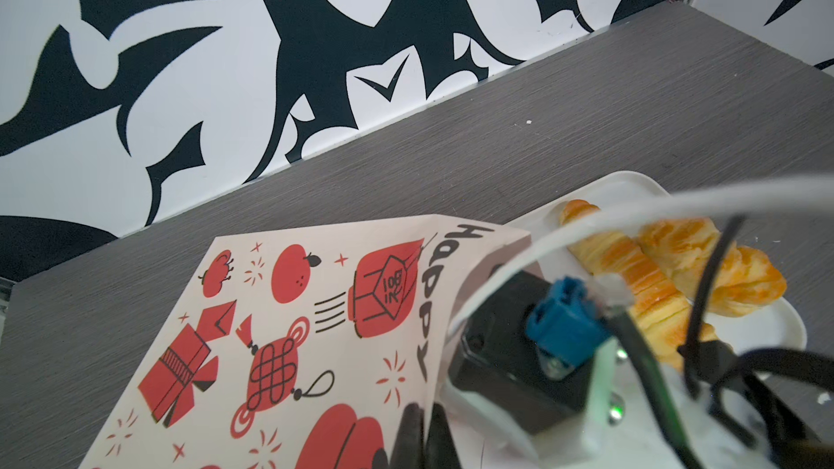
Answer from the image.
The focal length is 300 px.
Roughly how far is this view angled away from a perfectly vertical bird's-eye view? Approx. 34 degrees
